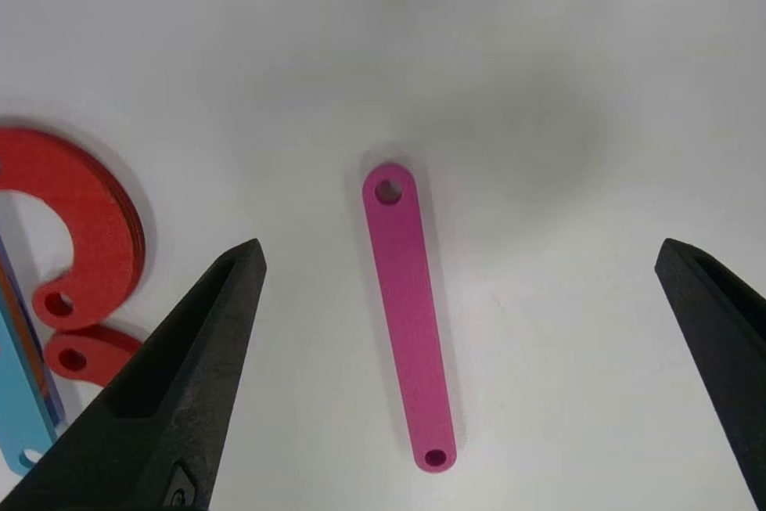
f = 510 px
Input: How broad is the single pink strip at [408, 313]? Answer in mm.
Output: approx. 18 millimetres
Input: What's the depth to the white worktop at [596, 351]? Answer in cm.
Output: approx. 20.2 centimetres
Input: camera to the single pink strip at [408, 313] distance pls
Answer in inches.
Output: approx. 7.4 inches
